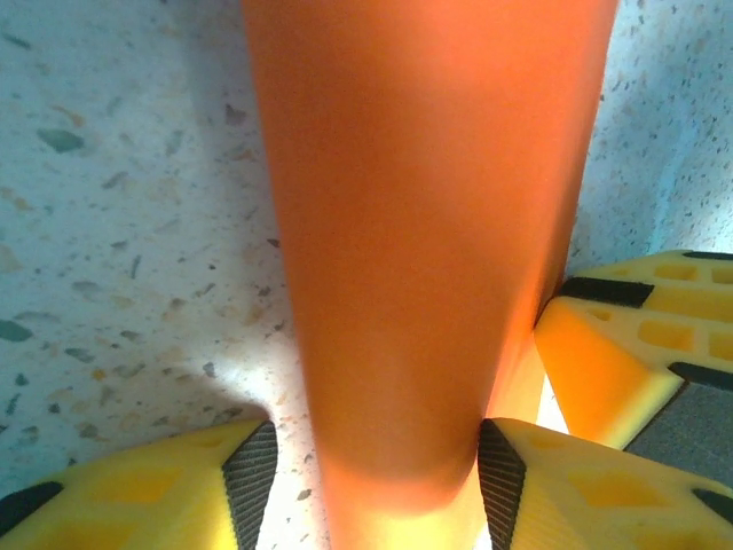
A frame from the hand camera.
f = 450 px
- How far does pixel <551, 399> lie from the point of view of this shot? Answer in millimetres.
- 161 millimetres
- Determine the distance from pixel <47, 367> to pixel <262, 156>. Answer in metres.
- 0.044 metres
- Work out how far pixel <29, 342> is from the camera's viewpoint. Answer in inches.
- 2.4 inches
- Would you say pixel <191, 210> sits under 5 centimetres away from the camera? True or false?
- False
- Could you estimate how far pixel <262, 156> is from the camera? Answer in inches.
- 2.7 inches
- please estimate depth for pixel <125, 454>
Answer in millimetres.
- 72 millimetres
